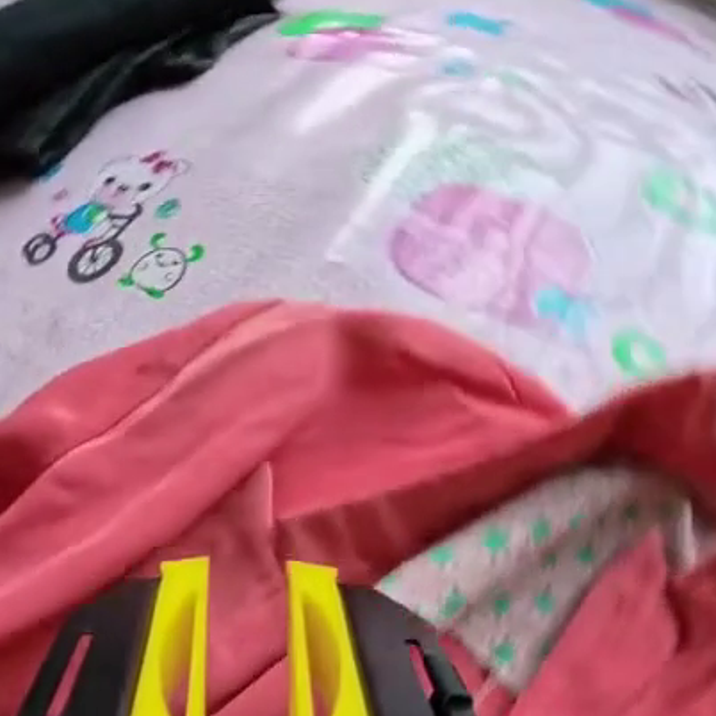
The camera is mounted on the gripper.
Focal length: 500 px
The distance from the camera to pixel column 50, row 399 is 209 millimeters.
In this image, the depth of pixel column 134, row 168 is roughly 428 millimeters.
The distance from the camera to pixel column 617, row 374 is 275 millimeters.
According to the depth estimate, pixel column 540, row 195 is 368 millimeters from the camera.
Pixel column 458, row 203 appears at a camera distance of 359 millimeters.
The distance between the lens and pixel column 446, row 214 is 352 millimeters.
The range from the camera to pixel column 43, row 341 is 313 millimeters.
